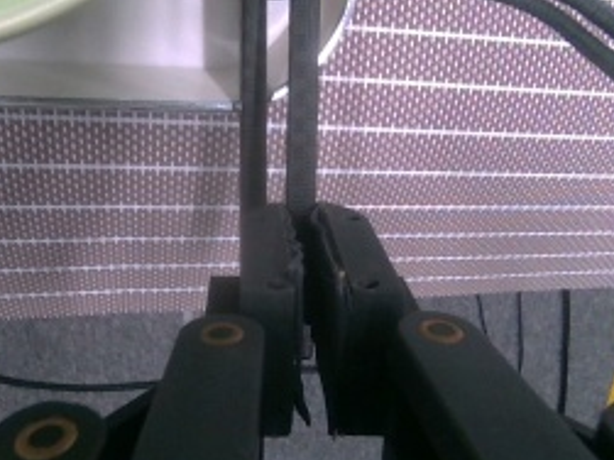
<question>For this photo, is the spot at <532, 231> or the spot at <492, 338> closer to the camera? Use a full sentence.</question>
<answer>In this photo, of the spot at <532, 231> and the spot at <492, 338>, the one closer to the camera is the spot at <532, 231>.</answer>
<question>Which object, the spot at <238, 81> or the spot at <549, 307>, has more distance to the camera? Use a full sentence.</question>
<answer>Looking at the spot at <238, 81> and the spot at <549, 307>, the one further back is the spot at <549, 307>.</answer>
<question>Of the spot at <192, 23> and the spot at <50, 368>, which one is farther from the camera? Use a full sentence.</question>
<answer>Between the spot at <50, 368> and the spot at <192, 23>, the object deeper in the scene is the spot at <50, 368>.</answer>
